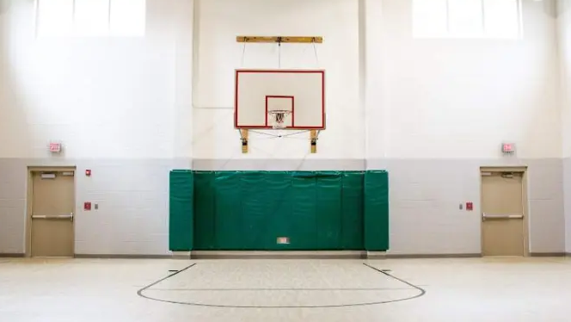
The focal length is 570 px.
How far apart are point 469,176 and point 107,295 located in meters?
9.54

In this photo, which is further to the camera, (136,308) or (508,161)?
(508,161)

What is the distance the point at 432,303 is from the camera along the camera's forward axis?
7.29 metres

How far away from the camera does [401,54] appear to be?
47.2ft

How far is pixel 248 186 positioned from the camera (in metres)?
14.2

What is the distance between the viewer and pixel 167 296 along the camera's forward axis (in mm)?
7926

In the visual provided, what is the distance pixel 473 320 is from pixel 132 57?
10916 millimetres

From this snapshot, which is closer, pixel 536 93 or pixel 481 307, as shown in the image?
pixel 481 307

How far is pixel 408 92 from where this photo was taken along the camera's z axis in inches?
564

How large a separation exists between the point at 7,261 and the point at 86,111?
396 centimetres

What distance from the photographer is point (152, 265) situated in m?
12.3

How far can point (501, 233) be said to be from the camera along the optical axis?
46.8 feet

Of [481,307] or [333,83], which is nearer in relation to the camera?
[481,307]

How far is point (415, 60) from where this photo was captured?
14393 mm

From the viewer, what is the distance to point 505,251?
14.3 metres

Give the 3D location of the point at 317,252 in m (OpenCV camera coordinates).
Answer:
(0.80, 2.28, 14.17)

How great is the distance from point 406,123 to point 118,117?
7.19 metres

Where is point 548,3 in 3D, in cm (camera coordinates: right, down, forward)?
(671, -403, 1452)

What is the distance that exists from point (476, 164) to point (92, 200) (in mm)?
9584

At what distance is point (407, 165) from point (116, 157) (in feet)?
23.7

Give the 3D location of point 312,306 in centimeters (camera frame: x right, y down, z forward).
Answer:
(34, 182, 716)
